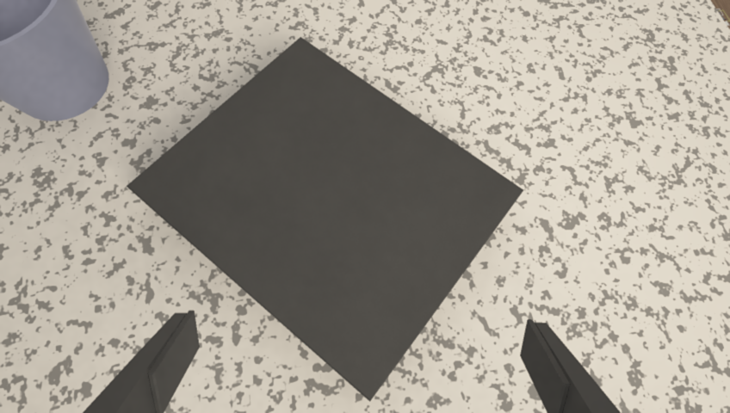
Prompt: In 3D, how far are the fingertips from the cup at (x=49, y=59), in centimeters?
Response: 25.8 cm

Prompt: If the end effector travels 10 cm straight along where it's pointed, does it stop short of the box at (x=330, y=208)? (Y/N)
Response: Y

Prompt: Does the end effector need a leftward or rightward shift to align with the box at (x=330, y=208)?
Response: left

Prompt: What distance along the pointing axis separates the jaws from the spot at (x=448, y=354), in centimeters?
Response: 10.8 cm

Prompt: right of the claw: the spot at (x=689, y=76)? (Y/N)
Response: Y

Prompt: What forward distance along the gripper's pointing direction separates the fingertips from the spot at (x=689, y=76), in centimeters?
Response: 26.4 cm

